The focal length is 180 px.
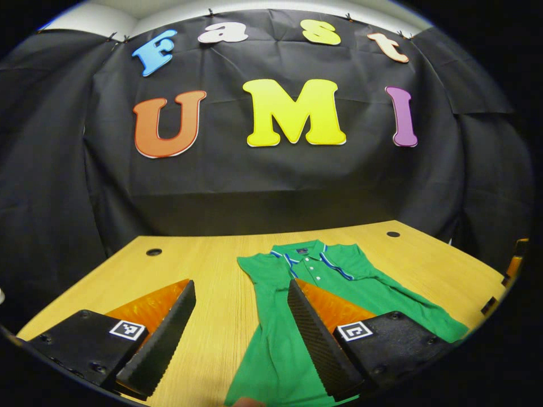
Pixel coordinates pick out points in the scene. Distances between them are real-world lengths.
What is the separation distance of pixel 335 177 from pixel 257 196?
319 mm

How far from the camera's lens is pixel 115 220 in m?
0.59

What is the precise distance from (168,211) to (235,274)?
1.323 ft

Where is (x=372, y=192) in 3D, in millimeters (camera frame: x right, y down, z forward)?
(452, -56, 718)

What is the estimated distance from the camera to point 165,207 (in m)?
0.62

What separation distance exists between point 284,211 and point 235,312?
0.47 metres

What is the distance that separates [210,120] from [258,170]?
27.9 centimetres

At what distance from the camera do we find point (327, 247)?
0.56m

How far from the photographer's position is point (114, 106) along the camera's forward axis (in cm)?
45.8

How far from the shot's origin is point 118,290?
28.9 cm

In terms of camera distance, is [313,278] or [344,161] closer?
[313,278]

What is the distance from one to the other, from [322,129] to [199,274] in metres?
0.70

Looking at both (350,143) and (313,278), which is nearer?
(313,278)

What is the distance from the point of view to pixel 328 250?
0.55m

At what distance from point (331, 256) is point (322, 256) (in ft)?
0.09

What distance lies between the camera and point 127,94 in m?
0.47

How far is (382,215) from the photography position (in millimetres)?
755

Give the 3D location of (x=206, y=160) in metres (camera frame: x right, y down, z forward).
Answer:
(-0.229, -0.174, 0.598)

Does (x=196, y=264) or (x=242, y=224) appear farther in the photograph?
(x=242, y=224)

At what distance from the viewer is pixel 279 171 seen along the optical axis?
2.134 feet

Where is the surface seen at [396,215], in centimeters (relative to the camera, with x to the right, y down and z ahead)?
(63.2, 6.5, 75.1)
